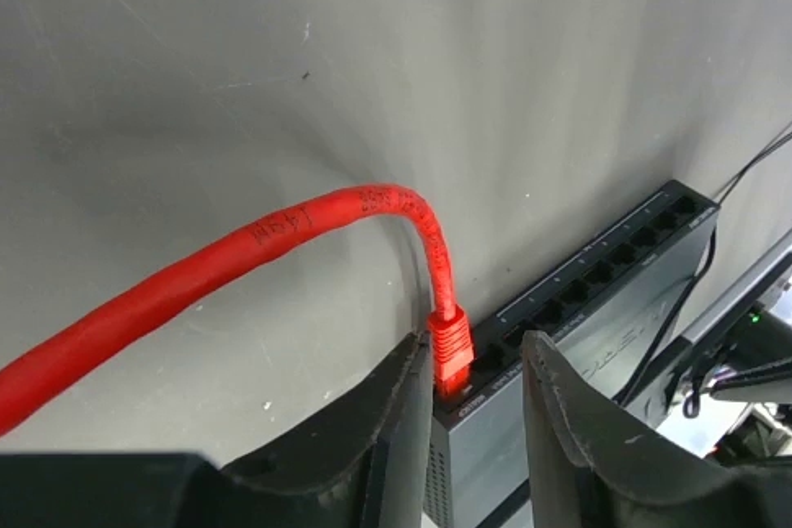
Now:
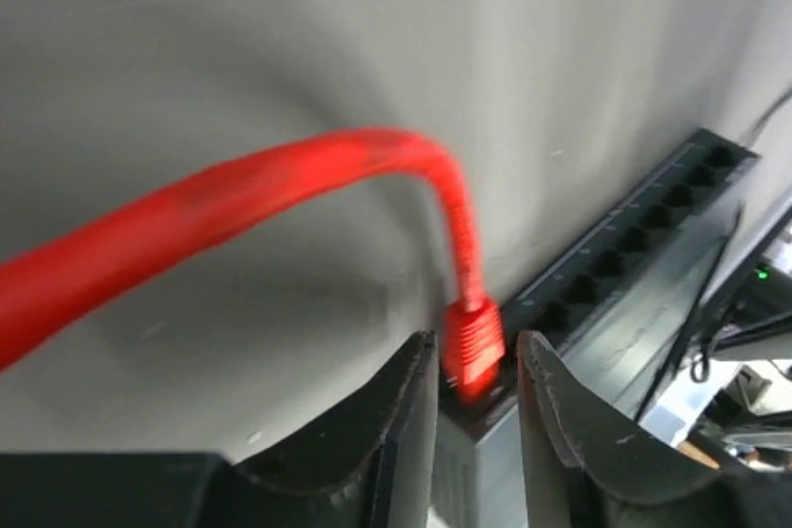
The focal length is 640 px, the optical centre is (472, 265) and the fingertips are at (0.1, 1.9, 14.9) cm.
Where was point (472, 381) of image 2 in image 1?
[446, 378]
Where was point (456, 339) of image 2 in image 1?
[432, 344]
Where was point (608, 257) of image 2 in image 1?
[576, 285]
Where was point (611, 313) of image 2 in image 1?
[573, 333]
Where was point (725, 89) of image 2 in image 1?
[695, 147]
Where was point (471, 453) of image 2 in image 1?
[446, 446]
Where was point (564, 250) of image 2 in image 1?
[539, 278]
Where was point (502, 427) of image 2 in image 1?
[470, 421]
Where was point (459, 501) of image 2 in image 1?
[438, 495]
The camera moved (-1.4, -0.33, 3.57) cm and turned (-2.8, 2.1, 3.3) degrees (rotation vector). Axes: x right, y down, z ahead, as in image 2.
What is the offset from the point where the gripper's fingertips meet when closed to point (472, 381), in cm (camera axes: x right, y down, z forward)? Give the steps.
Same point in image 1: (446, 378)
Lens distortion: small
With the camera's turn undone = (446, 378) rotated by (2.8, -2.1, -3.3) degrees = (428, 348)
Disparity in x = 428 − 472 = -44 px
Pixels from centre = 428 − 472 = -44 px
Depth = (focal length × move right − pixels from centre × move ahead) / disparity = (640 × (-1.4) − (-44) × 3.57) / (-44) = (-896 − (-157.08)) / (-44) = -738.92 / (-44) = 16.8 cm
Right of the camera = (x − centre x) × depth / focal length = (472 − 472) × 16.8 / 640 = 0.0 cm
Down from the camera = (y − centre y) × depth / focal length = (381 − 265) × 16.8 / 640 = 3.0 cm
From the fingertips = (right, down, depth) − fingertips = (0.0, 3.0, 16.8) − (0.1, 1.9, 14.9) = (-0.1, 1.1, 1.9) cm
Would closing now pinch that exact spot? no
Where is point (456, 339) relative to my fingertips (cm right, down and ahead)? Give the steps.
Same point in image 1: (432, 344)
Lens distortion: small
With the camera's turn undone = (432, 344) rotated by (2.8, -2.1, -3.3) degrees = (412, 315)
Disparity in x = 412 − 456 = -44 px
Pixels from centre = 412 − 472 = -60 px
Depth = (focal length × move right − pixels from centre × move ahead) / disparity = (640 × (-1.4) − (-60) × 3.57) / (-44) = (-896 − (-214.2)) / (-44) = -681.8 / (-44) = 15.5 cm
Right of the camera = (x − centre x) × depth / focal length = (456 − 472) × 15.5 / 640 = -0.4 cm
Down from the camera = (y − centre y) × depth / focal length = (339 − 265) × 15.5 / 640 = 1.8 cm
From the fingertips = (right, down, depth) − fingertips = (-0.4, 1.8, 15.5) − (0.1, 1.9, 14.9) = (-0.5, -0.1, 0.6) cm
Would closing now pinch that exact spot? yes
